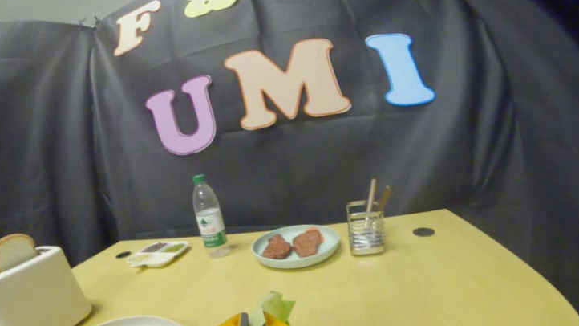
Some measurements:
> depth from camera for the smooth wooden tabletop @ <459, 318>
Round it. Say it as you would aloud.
twenty-five centimetres
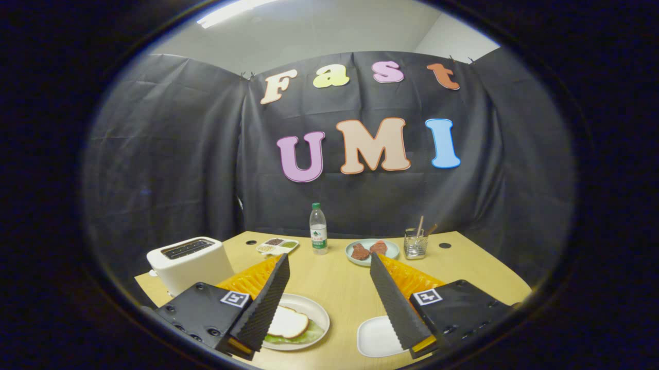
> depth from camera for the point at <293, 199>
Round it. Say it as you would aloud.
one hundred two centimetres
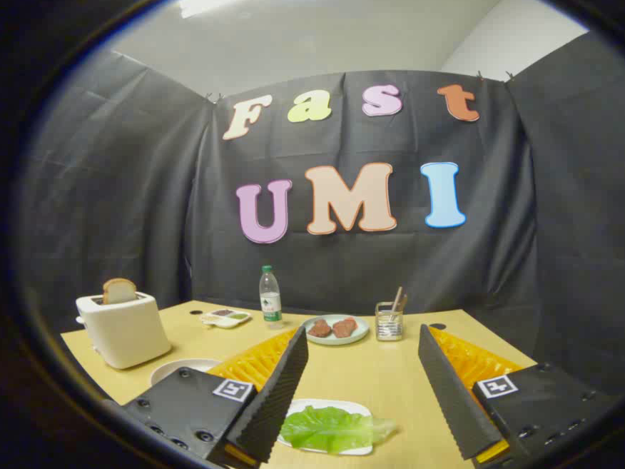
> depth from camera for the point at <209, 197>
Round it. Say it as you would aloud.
one hundred twenty-two centimetres
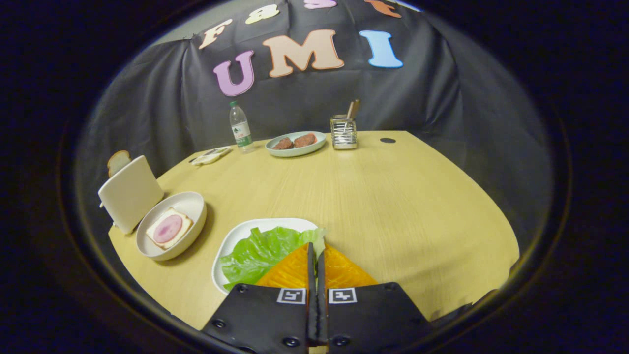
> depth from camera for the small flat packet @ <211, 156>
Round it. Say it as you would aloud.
sixty-one centimetres
